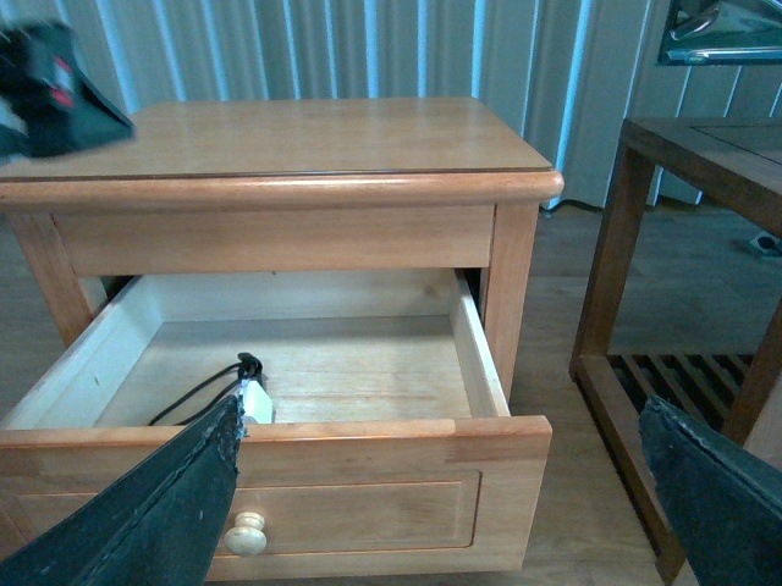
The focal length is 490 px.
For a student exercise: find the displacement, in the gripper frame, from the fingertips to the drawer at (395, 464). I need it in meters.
left: 0.006 metres, then down: 0.161 metres, then forward: 0.125 metres
